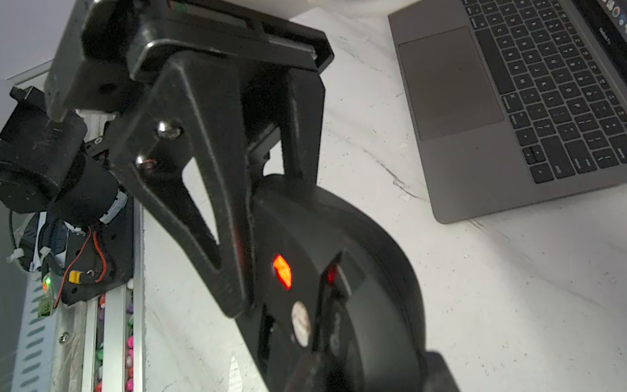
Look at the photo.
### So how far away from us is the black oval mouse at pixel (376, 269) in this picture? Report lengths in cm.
The distance between the camera and the black oval mouse at pixel (376, 269) comes out to 9.5cm.

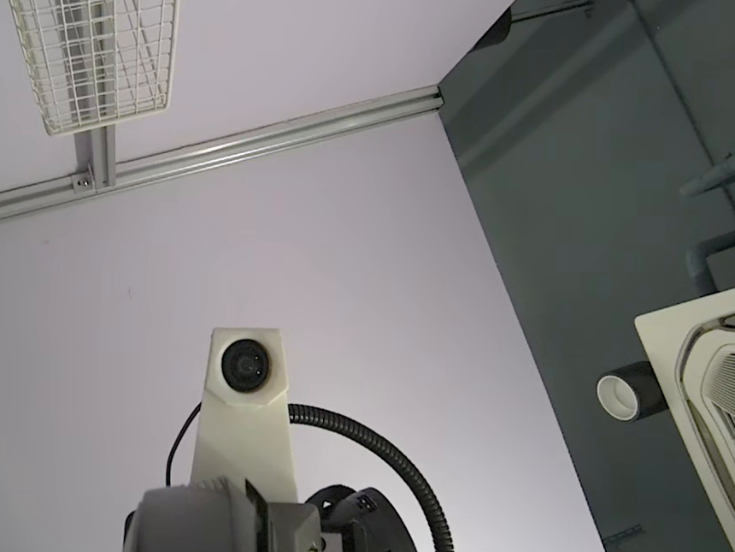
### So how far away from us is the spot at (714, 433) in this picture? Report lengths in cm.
The distance between the camera and the spot at (714, 433) comes out to 213.3cm.

